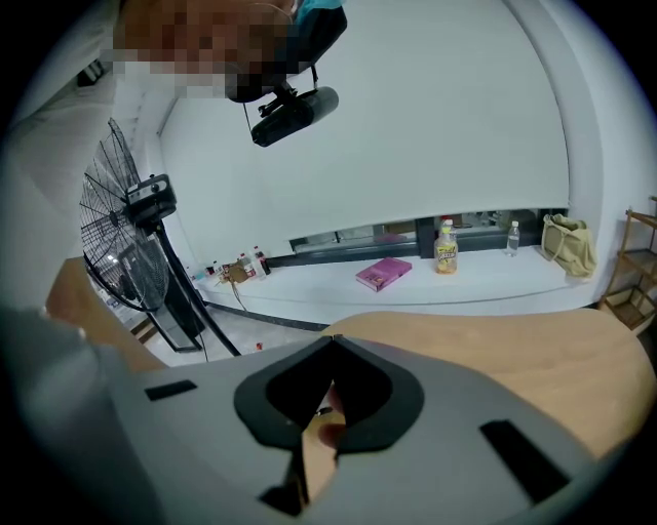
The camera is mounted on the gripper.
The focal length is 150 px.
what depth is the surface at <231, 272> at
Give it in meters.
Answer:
It's about 1.09 meters away.
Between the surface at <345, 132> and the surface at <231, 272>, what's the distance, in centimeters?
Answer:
Roughly 120 centimeters.
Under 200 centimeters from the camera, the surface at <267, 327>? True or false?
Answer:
True
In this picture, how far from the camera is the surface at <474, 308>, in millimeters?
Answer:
Roughly 528 millimeters.
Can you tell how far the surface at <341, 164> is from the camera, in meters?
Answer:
About 0.66 meters.
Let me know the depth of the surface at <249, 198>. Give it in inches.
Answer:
Depth: 37 inches.
